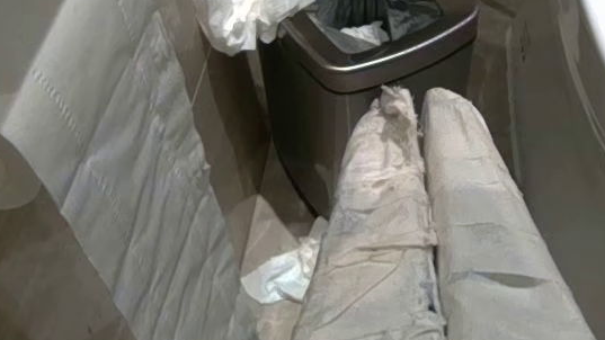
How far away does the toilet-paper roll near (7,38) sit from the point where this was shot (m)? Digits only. 0.225
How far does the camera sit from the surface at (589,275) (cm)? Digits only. 75.0
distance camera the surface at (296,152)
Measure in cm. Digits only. 82.3
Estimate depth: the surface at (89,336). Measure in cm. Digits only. 48.5
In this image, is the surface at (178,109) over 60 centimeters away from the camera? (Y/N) N
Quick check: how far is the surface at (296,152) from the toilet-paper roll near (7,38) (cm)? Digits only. 60.4
